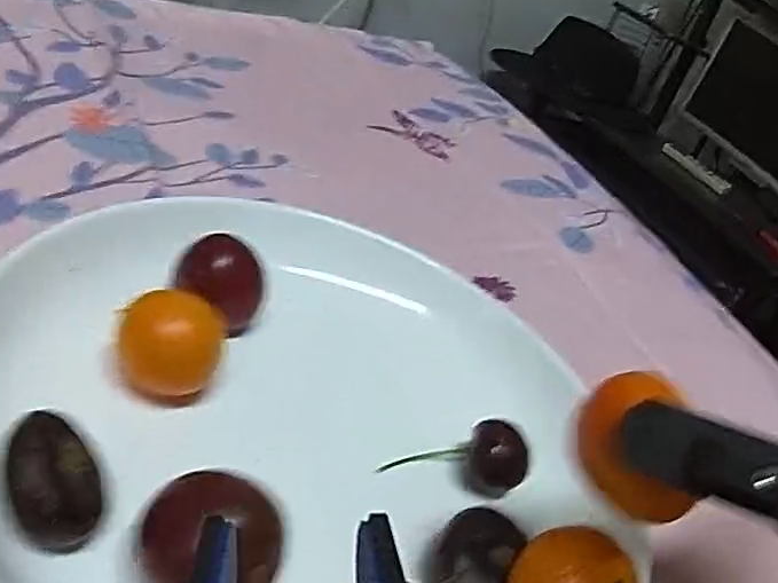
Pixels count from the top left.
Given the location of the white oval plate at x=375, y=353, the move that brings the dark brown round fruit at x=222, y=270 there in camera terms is 2.5 inches to the right, 1.2 inches down and 1.6 inches forward.
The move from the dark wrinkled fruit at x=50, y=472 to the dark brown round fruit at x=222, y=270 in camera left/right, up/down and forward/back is 1.5 inches to the right, 2.6 inches up and 3.5 inches forward.
